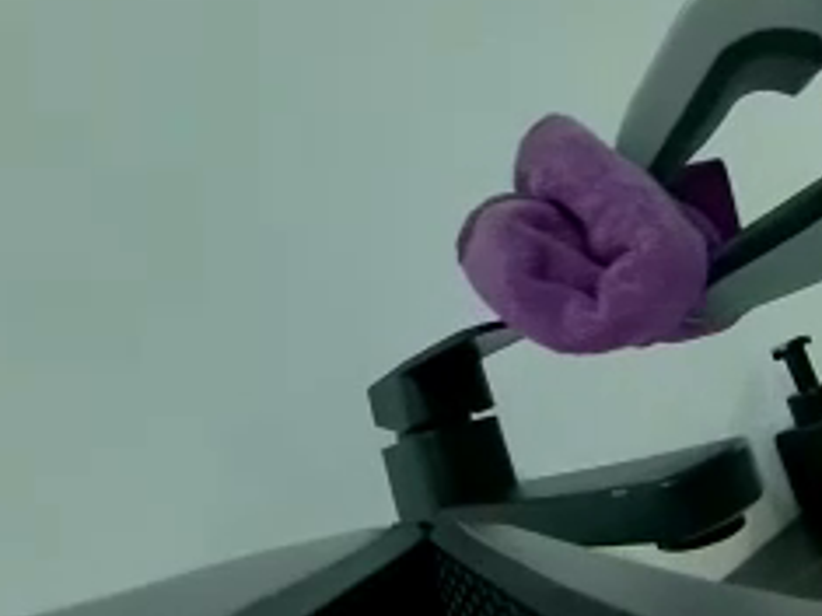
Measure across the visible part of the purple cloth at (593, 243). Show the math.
True size: about 6.6 cm
Edge pixels: (477, 209), (705, 276)
Apparent size = sqrt((705 - 477)^2 + (276 - 209)^2) = 238 px
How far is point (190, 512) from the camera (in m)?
0.213
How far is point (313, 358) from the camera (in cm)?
27.1
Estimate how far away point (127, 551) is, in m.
0.195
